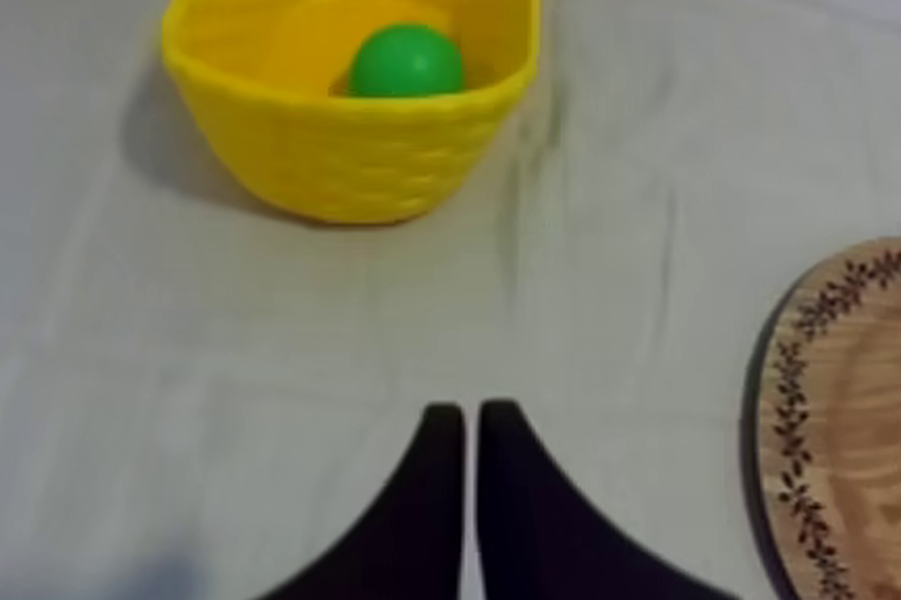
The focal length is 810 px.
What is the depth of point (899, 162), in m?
0.553
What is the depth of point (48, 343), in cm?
40.2
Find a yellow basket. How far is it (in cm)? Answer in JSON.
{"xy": [353, 158], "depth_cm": 39.1}
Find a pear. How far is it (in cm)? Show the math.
Pixel: (405, 61)
Opposite edges: (351, 61), (461, 61)
Apparent size = 461 - 351 = 110 px
Physical size ≈ 6.5 cm
Depth = focal length × physical size / apparent size = 810 × 6.5 / 110 = 47.9 cm
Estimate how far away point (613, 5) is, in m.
0.601
